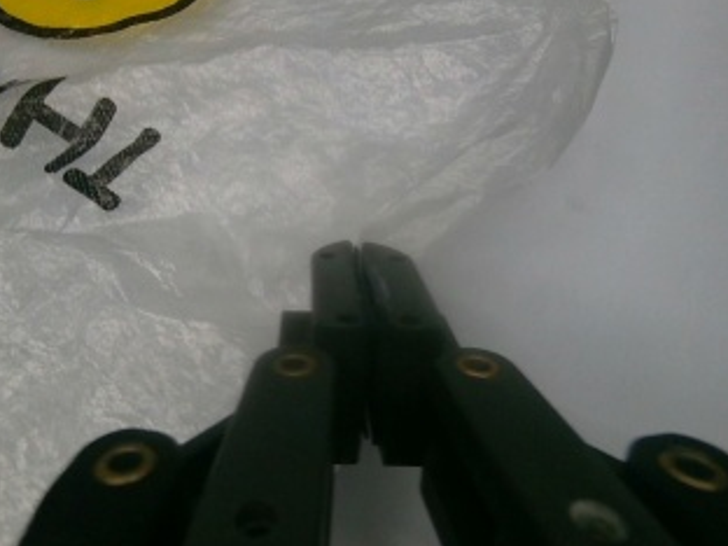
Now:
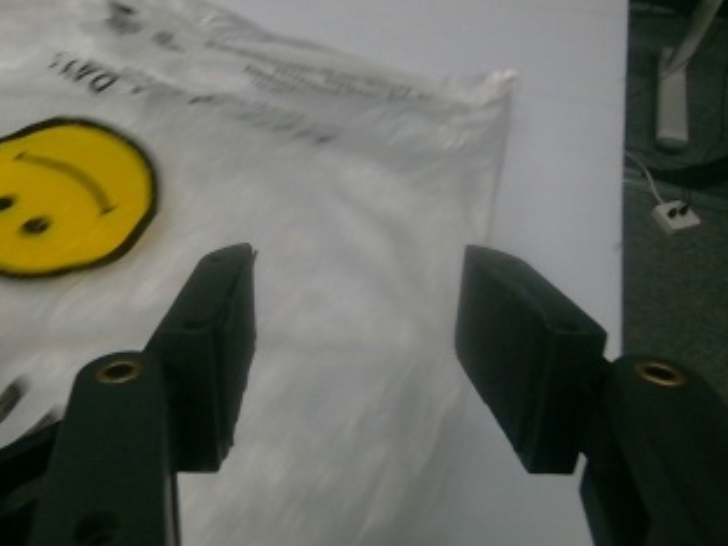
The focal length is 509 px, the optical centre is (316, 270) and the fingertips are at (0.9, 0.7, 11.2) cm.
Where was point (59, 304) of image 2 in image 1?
[126, 54]
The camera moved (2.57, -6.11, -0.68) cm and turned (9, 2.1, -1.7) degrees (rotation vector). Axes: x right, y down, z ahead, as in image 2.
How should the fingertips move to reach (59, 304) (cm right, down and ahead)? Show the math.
In image 1: (126, 54)
Lens distortion: small
With the camera's turn undone = (126, 54) rotated by (-9, -2.1, 1.7) degrees = (120, 135)
Parallax in y = 135 - 304 = -169 px
Pixels from centre = 135 - 270 = -135 px
Depth = (focal length · move down - pixels from centre · move ahead) / parallax = (509 · (-6.11) - (-135) · (-0.68)) / (-169) = (-3109.99 - 91.8) / (-169) = -3201.79 / (-169) = 18.9 cm
Right of the camera = (x - centre x) · depth / focal length = (59 - 316) · 18.9 / 509 = -9.5 cm
Down from the camera = (y - centre y) · depth / focal length = (304 - 270) · 18.9 / 509 = 1.3 cm
Offset = (right, down, depth) - fingertips = (-9.5, 1.3, 18.9) - (0.9, 0.7, 11.2) = (-10.4, 0.6, 7.7) cm
Between the fingers? no
